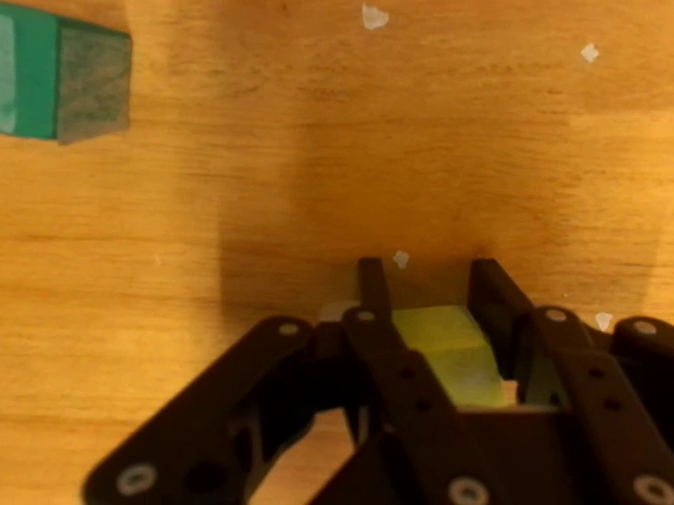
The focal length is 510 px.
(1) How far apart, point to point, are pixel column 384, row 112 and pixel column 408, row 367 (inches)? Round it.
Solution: 4 inches.
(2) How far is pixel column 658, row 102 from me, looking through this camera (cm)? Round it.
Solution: 16 centimetres.
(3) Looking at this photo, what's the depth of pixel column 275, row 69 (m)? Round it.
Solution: 0.16 metres.
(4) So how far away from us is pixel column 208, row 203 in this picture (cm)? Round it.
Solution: 17 centimetres.
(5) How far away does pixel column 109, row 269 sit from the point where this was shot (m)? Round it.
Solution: 0.18 metres.
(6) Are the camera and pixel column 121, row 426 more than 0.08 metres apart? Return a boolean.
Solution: True
